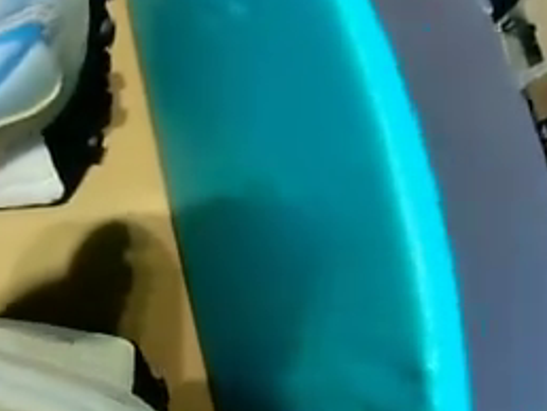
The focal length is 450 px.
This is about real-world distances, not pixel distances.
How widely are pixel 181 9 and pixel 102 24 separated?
2.8 centimetres

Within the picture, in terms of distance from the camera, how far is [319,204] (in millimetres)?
89

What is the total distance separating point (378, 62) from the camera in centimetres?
7.3

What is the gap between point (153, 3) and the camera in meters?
0.17

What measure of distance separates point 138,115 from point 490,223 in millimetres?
232

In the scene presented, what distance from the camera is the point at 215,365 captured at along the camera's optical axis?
6.64 inches

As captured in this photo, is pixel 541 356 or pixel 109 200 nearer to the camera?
pixel 109 200

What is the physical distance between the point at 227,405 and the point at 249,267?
0.07 m

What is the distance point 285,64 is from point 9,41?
0.06 m

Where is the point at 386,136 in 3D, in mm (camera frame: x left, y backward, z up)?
(-18, -71, 12)

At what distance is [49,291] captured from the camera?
162 millimetres

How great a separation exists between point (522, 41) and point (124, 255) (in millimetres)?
2226

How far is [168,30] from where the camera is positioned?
157 mm

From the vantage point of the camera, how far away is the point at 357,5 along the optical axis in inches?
2.93

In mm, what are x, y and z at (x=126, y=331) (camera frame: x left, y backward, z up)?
(60, -170, -51)

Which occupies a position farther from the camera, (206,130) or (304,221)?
(206,130)

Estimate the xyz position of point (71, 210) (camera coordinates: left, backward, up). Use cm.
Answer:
(8.3, -17.3, 0.0)

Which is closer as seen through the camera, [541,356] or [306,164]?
[306,164]

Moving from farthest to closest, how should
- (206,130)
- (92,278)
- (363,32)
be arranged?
(92,278)
(206,130)
(363,32)

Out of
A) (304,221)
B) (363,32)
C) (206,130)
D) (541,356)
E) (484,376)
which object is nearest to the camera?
(363,32)

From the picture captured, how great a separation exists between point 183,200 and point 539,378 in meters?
0.29

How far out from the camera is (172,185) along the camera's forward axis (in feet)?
0.60

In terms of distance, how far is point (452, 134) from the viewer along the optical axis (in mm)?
288
